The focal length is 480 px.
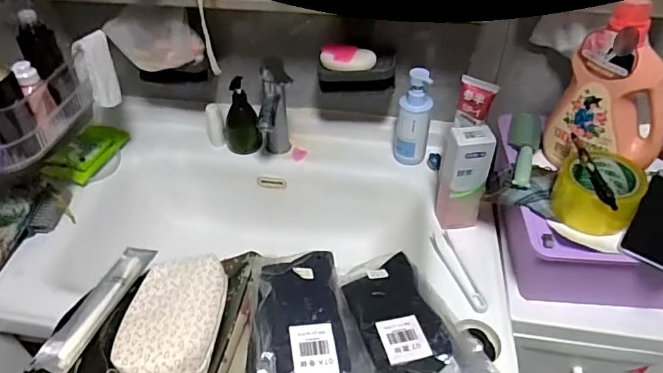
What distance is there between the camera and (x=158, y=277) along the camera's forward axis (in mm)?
681

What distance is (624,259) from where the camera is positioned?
1.931ft

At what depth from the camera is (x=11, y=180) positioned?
2.572 ft

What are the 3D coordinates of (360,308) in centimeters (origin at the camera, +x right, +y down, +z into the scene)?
(3.2, 13.8, 54.6)

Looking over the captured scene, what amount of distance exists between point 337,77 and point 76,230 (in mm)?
507

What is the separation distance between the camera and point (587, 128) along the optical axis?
65.5 cm

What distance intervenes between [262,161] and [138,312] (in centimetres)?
38.9

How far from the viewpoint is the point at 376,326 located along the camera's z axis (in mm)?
521

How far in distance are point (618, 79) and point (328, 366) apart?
491 mm

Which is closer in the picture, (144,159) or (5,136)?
(5,136)

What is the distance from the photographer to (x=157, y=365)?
0.55 meters

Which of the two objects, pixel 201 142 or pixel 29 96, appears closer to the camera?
pixel 29 96

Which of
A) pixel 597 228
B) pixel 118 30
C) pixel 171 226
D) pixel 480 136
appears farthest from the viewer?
pixel 171 226

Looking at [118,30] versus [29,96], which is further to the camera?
[118,30]

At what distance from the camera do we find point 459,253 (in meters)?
0.74

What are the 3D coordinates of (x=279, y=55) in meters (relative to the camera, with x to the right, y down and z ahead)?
(-0.103, -0.261, 0.961)

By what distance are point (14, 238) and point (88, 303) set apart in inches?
7.53

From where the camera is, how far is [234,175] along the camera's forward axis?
3.051ft

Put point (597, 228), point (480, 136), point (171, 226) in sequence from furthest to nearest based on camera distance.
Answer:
point (171, 226) > point (480, 136) > point (597, 228)

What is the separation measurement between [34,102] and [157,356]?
388 millimetres

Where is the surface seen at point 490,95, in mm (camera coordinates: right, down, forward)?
(243, -139, 736)

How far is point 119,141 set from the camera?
0.95 meters

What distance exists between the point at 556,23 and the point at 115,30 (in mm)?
709
